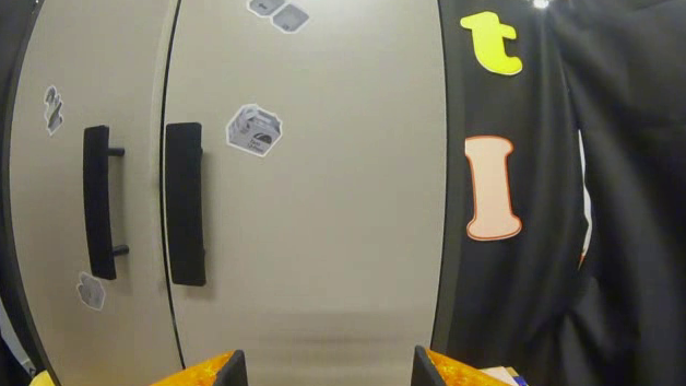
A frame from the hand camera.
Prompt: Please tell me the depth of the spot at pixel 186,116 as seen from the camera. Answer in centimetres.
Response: Close to 27 cm.

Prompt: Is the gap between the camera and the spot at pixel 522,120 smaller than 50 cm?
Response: no

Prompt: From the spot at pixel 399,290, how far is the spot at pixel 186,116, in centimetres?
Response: Roughly 26 cm.

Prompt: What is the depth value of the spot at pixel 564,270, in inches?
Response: Depth: 36 in.

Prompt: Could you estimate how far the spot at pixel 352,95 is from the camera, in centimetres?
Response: Close to 29 cm.

